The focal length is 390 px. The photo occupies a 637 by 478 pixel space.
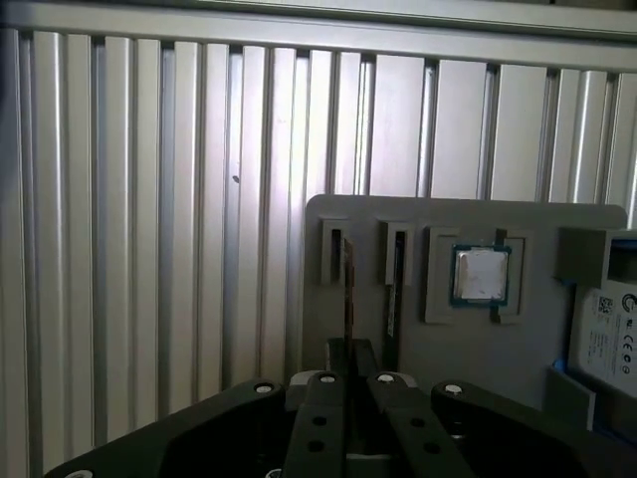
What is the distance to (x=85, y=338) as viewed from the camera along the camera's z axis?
9.48 inches

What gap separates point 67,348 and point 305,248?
160 millimetres

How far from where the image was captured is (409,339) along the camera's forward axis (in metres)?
0.246

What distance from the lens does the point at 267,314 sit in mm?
246

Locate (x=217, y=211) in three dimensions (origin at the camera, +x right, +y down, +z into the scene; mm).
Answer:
(-62, -20, 239)

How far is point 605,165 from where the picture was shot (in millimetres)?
252

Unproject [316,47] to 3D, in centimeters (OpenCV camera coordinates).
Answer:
(-0.2, -11.8, 23.5)

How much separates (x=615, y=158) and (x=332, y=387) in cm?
25.2

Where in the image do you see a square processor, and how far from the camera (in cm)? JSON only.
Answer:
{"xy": [480, 274], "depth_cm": 23.2}

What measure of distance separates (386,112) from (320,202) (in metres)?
0.069

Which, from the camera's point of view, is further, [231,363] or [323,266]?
[231,363]

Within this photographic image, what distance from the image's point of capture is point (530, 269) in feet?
0.795

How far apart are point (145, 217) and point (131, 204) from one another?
0.011m

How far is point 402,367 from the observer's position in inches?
9.55

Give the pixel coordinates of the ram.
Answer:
(344, 290)

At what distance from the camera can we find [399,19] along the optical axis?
236mm

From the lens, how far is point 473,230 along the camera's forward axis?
0.239 metres
